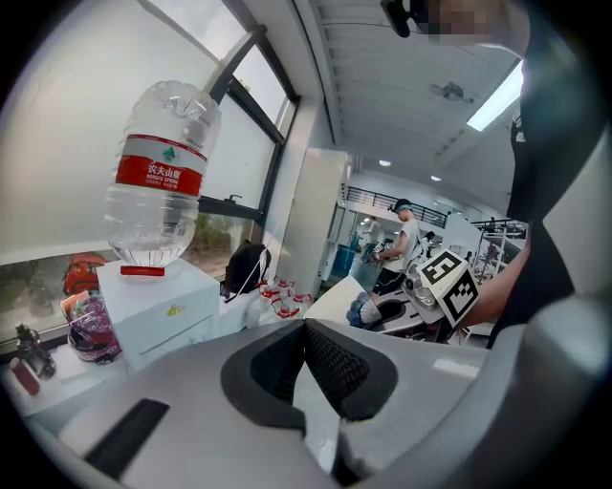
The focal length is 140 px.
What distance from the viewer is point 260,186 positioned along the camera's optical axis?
1.355 m

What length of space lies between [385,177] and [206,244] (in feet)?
20.264

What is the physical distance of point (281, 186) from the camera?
142.8cm

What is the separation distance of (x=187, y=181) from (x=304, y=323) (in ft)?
1.177

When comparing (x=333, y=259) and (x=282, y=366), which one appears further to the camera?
(x=333, y=259)

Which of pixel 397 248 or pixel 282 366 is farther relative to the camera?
pixel 397 248

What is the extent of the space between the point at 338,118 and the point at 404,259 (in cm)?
227.5

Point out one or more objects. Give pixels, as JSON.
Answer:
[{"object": "dispenser", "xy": [158, 311]}]

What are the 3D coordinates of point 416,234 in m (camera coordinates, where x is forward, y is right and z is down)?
(1.268, 1.145, -0.104)

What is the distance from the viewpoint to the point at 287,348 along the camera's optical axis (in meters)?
0.078

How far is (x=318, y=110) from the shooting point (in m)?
1.316

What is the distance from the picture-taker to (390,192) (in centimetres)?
499.0

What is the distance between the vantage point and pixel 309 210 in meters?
1.379

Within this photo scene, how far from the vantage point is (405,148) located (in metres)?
1.999

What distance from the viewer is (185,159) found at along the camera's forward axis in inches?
8.82

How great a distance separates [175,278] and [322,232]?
1.195m

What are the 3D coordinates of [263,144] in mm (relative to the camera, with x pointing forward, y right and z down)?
(1161, -386, -933)
